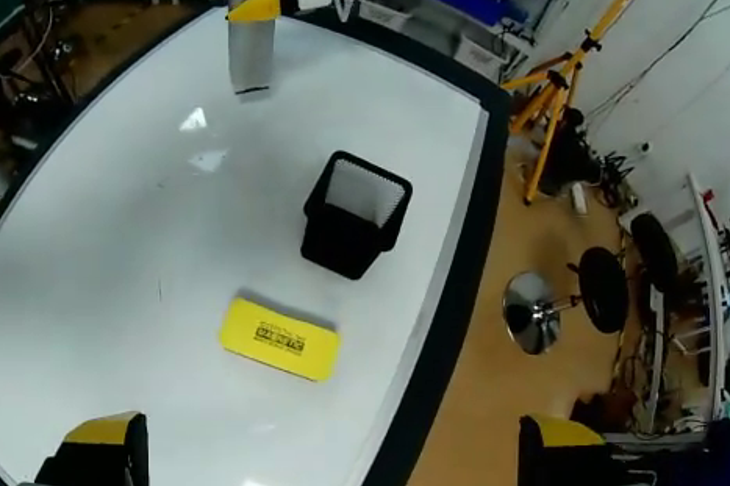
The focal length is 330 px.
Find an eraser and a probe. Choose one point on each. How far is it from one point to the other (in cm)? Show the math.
Eraser: pixel (277, 335), depth ≈ 29.7 cm
Probe: pixel (250, 57), depth ≈ 29.5 cm
Difference in the image plane ≈ 29.8 cm
Depth difference = 29.7 − 29.5 = 0.2 cm
Distance = √(difference in the image plane² + depth difference²) = √(29.8² + 0.2²) = 29.8 cm
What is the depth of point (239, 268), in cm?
33.7
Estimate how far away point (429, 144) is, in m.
0.440
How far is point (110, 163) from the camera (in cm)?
34.5
